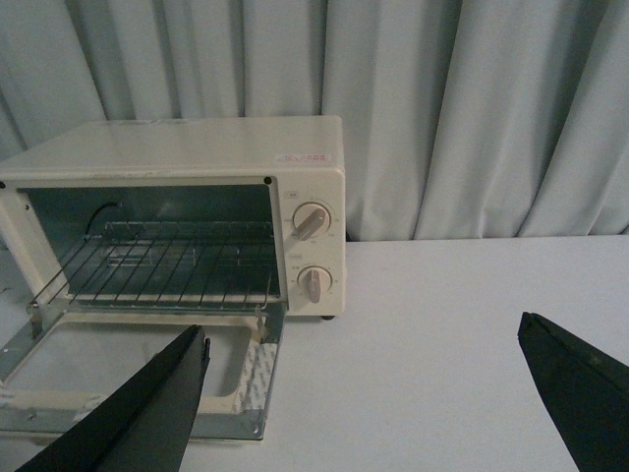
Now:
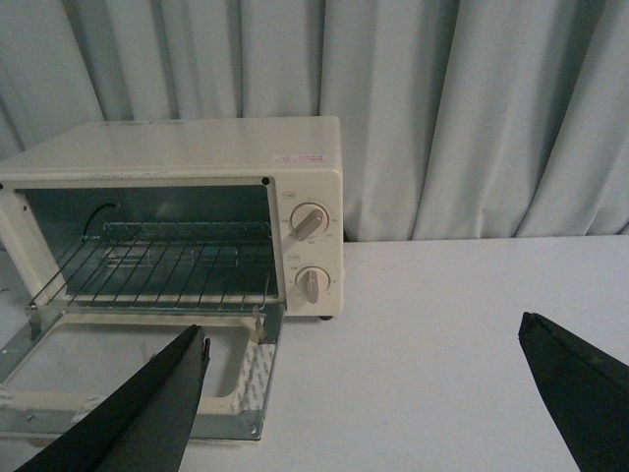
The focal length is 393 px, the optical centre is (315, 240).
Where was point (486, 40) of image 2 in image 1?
[489, 40]
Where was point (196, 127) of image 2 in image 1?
[198, 126]
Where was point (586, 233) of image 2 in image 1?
[588, 233]
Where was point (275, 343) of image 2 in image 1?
[277, 343]
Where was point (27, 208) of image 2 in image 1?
[29, 208]
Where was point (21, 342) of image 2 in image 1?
[22, 341]
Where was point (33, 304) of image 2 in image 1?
[35, 303]
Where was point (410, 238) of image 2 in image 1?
[412, 237]
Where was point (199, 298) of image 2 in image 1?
[200, 297]
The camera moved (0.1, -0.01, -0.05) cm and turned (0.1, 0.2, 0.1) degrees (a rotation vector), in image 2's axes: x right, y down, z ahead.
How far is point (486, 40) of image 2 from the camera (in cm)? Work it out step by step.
In image 1: (489, 40)
Lens distortion: small
With the camera's turn undone = (489, 40) rotated by (-0.1, -0.2, -0.1) degrees = (487, 41)
Shift in x = 487 - 486 = 1 px, too small to triangulate
Depth ≈ 45.8 cm
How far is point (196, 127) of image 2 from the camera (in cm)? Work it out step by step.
In image 1: (198, 126)
Lens distortion: small
With the camera's turn undone = (198, 126) rotated by (-0.1, -0.2, -0.1) degrees = (196, 127)
Shift in x = 196 - 196 = 0 px, too small to triangulate
Depth ≈ 49.6 cm
